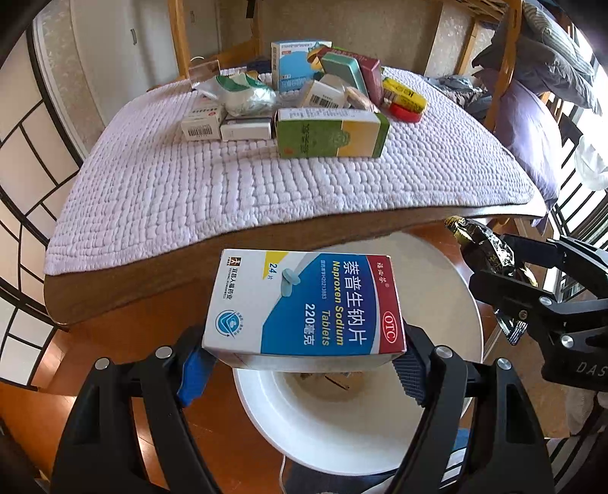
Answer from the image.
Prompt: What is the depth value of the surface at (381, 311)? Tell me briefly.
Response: Along the camera's viewing axis, the surface at (381, 311) is 0.084 m out.

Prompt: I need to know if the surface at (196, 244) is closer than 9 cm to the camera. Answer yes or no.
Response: no

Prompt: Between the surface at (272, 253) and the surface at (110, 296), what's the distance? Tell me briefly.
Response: The distance of the surface at (272, 253) from the surface at (110, 296) is about 0.144 m.

